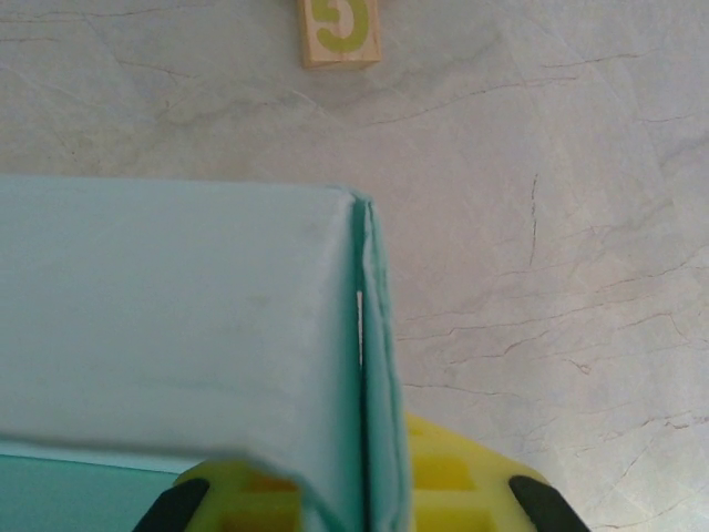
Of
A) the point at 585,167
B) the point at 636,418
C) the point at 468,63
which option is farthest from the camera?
the point at 636,418

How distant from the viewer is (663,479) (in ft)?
0.89

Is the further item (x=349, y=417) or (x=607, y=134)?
(x=607, y=134)

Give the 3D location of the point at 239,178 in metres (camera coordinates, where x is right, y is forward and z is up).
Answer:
(-0.044, 0.176, 0.036)

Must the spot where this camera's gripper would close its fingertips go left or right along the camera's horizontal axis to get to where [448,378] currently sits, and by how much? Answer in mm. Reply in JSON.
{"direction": "right", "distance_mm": 48}

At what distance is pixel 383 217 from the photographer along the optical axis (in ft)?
0.64

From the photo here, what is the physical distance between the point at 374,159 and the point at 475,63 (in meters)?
0.07

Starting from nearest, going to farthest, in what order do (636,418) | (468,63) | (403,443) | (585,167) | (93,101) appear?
1. (403,443)
2. (93,101)
3. (468,63)
4. (585,167)
5. (636,418)

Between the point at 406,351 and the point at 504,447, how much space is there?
8.4 cm

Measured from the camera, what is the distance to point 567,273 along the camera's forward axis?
229 millimetres

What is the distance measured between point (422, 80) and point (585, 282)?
137mm

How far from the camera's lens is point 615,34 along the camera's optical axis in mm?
217

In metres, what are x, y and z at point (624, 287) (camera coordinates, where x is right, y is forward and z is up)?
(0.153, 0.241, -0.011)

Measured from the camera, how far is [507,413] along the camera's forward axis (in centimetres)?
23.1

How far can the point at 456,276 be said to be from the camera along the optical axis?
0.21 m

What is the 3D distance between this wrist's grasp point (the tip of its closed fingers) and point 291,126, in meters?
0.13

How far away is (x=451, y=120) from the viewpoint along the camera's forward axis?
0.20 meters

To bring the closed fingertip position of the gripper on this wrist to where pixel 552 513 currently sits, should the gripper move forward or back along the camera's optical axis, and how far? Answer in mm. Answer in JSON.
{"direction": "back", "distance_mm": 37}

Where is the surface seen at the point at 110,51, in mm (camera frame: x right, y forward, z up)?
(-87, 157, 79)

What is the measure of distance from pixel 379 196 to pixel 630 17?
0.530ft

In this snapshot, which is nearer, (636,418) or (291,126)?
(291,126)

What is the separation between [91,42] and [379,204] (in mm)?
125

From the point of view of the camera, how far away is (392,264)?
0.20 meters

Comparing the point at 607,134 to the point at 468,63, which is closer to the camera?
the point at 468,63

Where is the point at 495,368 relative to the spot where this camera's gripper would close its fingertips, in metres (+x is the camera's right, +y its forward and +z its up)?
(0.074, 0.132, -0.017)

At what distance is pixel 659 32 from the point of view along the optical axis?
0.734 ft

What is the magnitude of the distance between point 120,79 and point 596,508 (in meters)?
0.33
